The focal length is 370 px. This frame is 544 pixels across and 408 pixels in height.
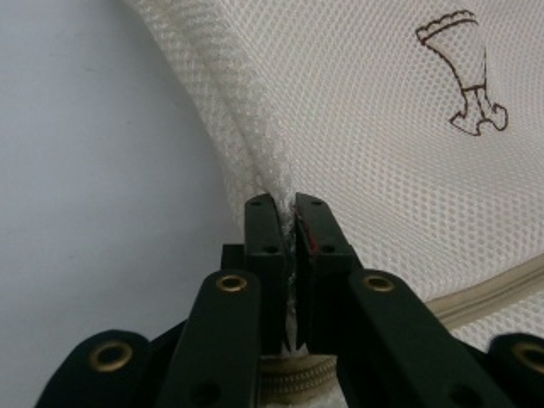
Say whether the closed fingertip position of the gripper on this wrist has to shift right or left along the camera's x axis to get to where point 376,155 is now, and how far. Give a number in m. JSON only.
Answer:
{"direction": "right", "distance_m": 0.053}

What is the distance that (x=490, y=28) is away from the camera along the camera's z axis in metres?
0.244

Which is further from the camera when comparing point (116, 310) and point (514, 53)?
point (514, 53)

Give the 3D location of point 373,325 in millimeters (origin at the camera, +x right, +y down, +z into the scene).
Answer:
(17, 21, 65)

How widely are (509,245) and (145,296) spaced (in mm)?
177

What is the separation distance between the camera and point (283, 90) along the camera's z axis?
19.5cm

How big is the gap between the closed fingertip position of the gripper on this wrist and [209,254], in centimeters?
5.3

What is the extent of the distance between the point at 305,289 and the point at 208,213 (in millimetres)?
84

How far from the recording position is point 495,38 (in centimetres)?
24.4

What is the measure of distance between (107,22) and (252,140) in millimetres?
134

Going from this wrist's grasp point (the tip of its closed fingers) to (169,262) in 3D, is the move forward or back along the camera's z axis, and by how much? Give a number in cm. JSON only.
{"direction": "forward", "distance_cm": 3.6}

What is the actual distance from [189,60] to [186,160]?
4.4cm

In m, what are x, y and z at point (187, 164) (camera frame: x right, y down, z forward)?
(-0.039, -0.019, 0.170)

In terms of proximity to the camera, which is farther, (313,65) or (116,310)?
(313,65)

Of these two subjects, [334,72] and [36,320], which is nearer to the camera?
[36,320]

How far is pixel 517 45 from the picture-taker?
9.80 inches

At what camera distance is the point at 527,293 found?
7.46 inches

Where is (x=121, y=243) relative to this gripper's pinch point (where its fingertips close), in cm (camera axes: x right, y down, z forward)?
(-6.4, 0.9, 3.5)

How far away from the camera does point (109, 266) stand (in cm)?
14.5

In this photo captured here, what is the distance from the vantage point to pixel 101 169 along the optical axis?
16.0cm

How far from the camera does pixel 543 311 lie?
187 mm

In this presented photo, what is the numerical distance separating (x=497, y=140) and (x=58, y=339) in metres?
0.245

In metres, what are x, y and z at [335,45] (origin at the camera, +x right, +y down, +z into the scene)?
(0.036, -0.090, 0.211)

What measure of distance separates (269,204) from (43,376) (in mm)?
103

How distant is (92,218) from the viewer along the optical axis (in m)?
0.151
